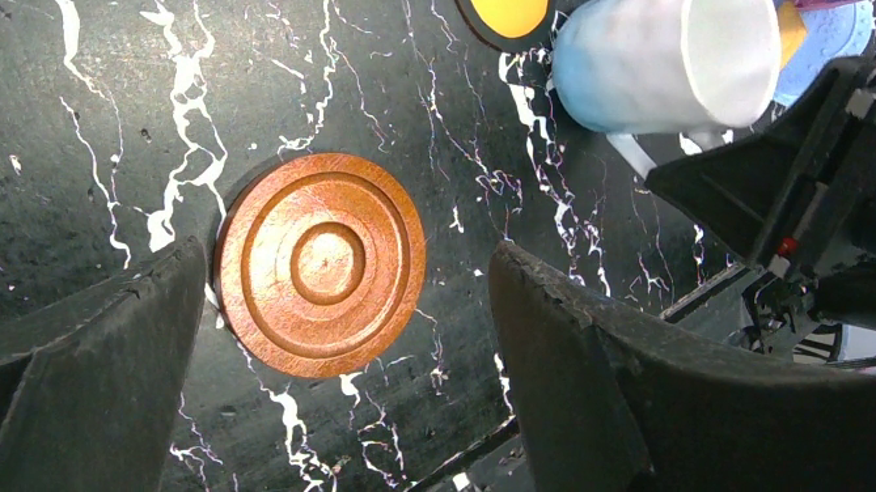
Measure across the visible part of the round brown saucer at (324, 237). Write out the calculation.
Real size: about 10.7 cm
Opposite edges: (320, 155), (320, 377)
Size in pixels = 377 - 155 = 222 px
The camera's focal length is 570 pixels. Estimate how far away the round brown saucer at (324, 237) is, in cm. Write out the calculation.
Distance from the camera = focal length * real size / size in pixels = 570 * 10.7 / 222 = 27.5 cm
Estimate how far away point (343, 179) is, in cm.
27.8
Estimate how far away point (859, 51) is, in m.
0.472
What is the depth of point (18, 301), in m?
0.227
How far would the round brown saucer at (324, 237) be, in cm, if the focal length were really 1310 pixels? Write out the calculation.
Distance from the camera = focal length * real size / size in pixels = 1310 * 10.7 / 222 = 63.1 cm
